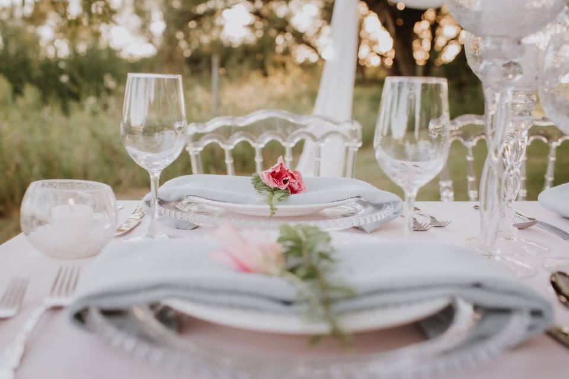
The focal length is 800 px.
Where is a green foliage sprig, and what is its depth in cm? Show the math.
Pixel: (313, 273)
Edges: (294, 225), (343, 341)
Apparent span = √((343 − 294)² + (341 − 225)²) = 126 px
Actual span ≈ 11.4 cm
Depth = focal length × actual span ÷ apparent span = 800 × 11.4 ÷ 126 = 72.4 cm
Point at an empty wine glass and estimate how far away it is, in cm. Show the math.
Pixel: (153, 129)
Edges: (152, 73), (153, 238)
Apparent span = √((153 − 152)² + (238 − 73)²) = 165 px
Actual span ≈ 19.9 cm
Depth = focal length × actual span ÷ apparent span = 800 × 19.9 ÷ 165 = 96.5 cm
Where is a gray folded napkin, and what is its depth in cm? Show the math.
Pixel: (275, 293)
Edges: (86, 275), (549, 304)
Apparent span = √((549 − 86)² + (304 − 275)²) = 464 px
Actual span ≈ 41.2 cm
Depth = focal length × actual span ÷ apparent span = 800 × 41.2 ÷ 464 = 71.0 cm
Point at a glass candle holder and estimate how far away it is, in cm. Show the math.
Pixel: (69, 217)
Edges: (20, 215), (116, 218)
Apparent span = √((116 − 20)² + (218 − 215)²) = 96 px
Actual span ≈ 10.8 cm
Depth = focal length × actual span ÷ apparent span = 800 × 10.8 ÷ 96 = 90.0 cm
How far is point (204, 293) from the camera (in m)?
0.696
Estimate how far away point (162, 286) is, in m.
0.700
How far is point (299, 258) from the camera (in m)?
0.742
